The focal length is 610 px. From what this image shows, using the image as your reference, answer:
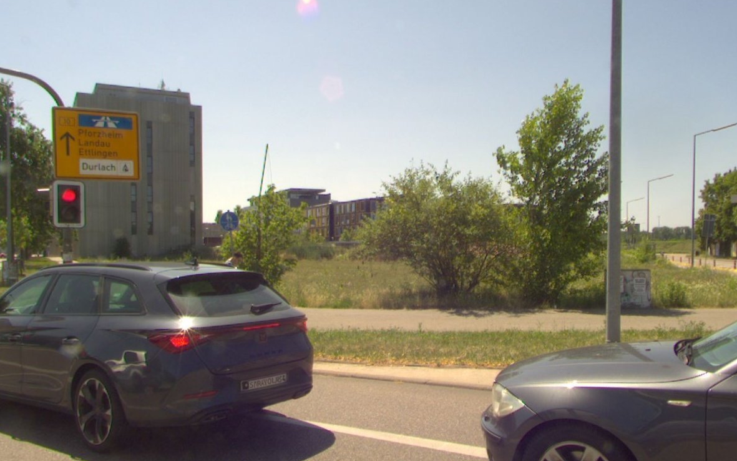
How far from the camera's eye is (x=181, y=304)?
471cm

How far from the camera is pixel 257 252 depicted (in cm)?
2132

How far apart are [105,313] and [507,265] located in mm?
14481

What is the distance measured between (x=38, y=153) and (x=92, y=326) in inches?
1346

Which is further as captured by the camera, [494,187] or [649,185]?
[649,185]

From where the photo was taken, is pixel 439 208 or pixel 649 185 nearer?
pixel 439 208

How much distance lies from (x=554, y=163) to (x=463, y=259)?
12.3ft

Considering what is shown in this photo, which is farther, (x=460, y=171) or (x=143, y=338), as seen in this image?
(x=460, y=171)

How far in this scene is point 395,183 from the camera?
18.5 metres

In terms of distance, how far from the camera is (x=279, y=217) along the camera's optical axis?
70.9 feet

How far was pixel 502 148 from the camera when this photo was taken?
17.9 meters

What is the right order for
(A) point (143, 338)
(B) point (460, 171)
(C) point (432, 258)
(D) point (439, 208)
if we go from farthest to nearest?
(B) point (460, 171), (C) point (432, 258), (D) point (439, 208), (A) point (143, 338)

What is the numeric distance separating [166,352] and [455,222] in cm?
1405

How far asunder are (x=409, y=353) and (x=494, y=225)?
8917 mm

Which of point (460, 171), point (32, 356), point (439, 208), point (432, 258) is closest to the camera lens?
point (32, 356)

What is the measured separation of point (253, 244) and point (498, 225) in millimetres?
8413

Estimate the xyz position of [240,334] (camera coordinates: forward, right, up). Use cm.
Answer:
(471, -99, -77)

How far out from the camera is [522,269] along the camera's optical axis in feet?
56.5

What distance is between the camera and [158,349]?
4.45 metres

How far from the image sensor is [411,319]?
47.4ft

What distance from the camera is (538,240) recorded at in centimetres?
1696

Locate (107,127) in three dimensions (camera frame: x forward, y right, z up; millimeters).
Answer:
(13819, -5796, 2195)

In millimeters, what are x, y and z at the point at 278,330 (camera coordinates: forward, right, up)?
(5049, -747, -796)
